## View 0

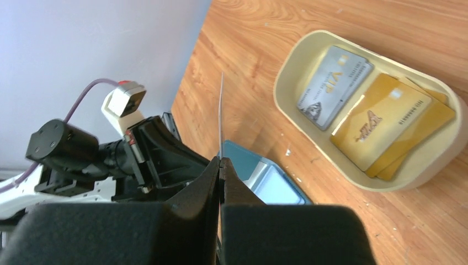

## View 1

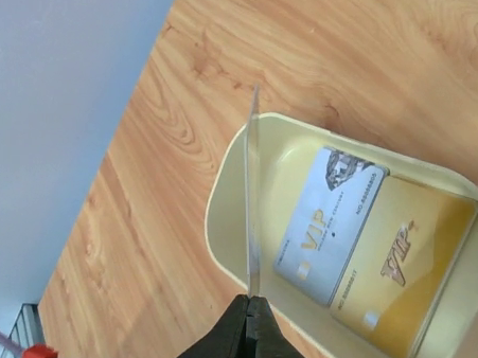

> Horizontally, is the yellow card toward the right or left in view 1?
Right.
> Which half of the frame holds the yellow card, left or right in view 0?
Right.
